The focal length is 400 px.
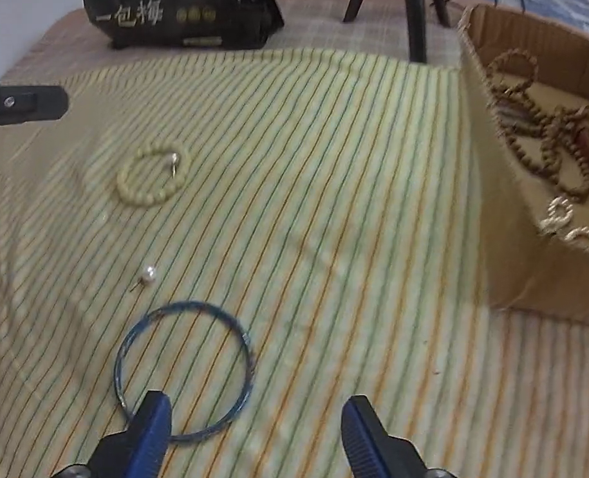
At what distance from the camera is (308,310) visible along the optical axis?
0.609 feet

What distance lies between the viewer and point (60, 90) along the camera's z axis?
19.1 cm

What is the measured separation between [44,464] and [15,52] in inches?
25.69

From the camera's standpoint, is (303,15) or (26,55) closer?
(303,15)

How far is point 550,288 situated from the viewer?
0.140 m

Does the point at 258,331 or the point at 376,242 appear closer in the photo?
the point at 258,331

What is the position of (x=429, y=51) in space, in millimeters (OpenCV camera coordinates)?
(134, -187, 344)

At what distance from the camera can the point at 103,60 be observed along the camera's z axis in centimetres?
41.2

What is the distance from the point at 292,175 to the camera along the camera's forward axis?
0.790ft

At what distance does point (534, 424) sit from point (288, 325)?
127 millimetres

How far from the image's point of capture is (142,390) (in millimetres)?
167

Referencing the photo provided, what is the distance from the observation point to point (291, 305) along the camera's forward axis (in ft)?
0.616

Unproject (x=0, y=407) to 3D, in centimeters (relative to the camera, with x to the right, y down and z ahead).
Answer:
(-16.6, 9.1, 16.4)

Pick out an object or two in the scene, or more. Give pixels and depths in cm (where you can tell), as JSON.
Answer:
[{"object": "loose pearl earring", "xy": [149, 273], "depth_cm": 20.2}, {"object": "thin blue bangle", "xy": [248, 356]}]

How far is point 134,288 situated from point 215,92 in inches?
7.34

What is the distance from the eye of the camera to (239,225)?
0.721 ft

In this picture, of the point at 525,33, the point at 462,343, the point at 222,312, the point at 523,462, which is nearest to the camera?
the point at 523,462

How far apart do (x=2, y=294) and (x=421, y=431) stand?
26.3 centimetres
